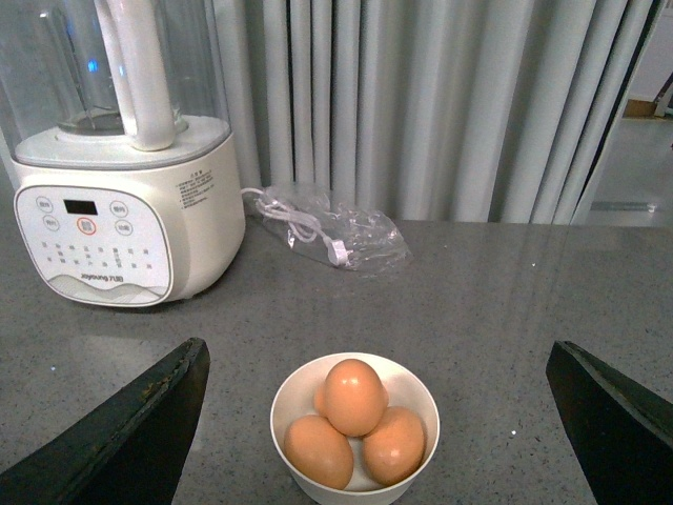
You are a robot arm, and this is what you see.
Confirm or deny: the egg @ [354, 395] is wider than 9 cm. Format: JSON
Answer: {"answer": false}
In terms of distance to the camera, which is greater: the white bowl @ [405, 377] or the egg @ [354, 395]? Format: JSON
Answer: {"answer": "white bowl"}
